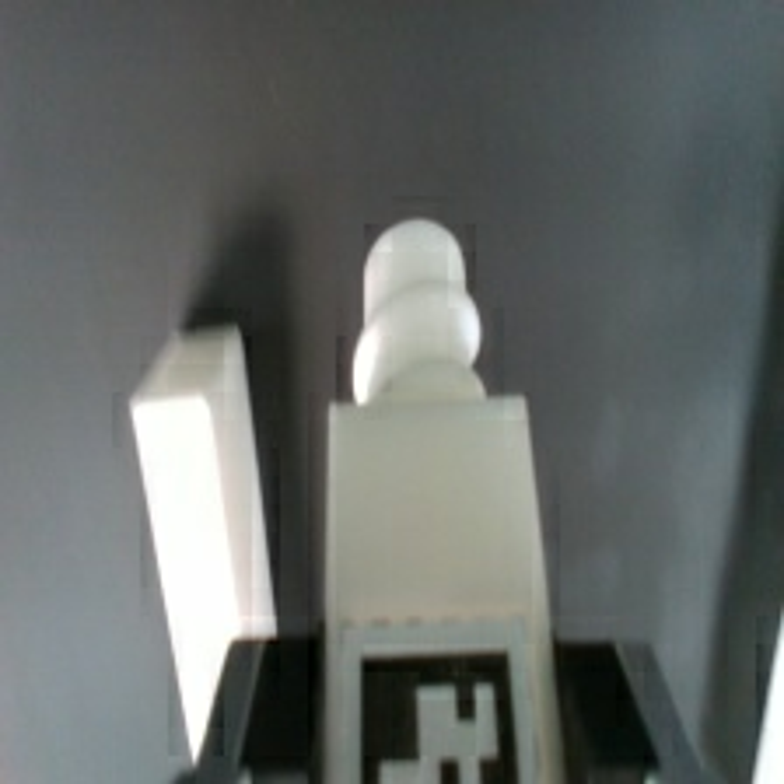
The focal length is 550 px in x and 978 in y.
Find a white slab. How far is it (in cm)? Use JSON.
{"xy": [201, 491], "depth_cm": 15.3}
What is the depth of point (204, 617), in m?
0.162
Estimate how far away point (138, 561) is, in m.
0.192
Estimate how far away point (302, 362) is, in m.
0.174
